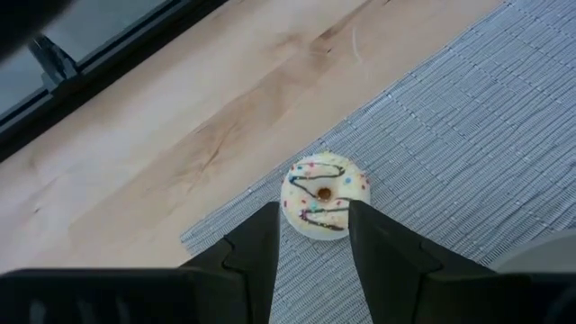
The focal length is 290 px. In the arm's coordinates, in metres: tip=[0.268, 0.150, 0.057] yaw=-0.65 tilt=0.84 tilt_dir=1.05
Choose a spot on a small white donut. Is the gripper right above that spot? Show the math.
Small white donut: at (325, 194)
Where the gripper would land: (323, 244)
Offset right in the image ≈ 0.003 m
Offset up in the image ≈ 0.025 m
Image right, in the arm's axes = (cos(yaw), sin(yaw)) = (cos(-0.65), sin(-0.65)) = (0.796, -0.605)
Image up, in the arm's axes = (-sin(yaw), cos(yaw)) = (0.605, 0.796)
Move = offset right × image right + offset up × image up = 0.003 × (0.796, -0.605) + 0.025 × (0.605, 0.796) = (0.018, 0.018) m
Goal = tip + move = (0.268, 0.150) + (0.018, 0.018) = (0.286, 0.168) m
Length of the move = √(0.018² + 0.018²) = 0.025 m
Lined up (within 0.02 m)? 0.025 ≥ 0.02, so no
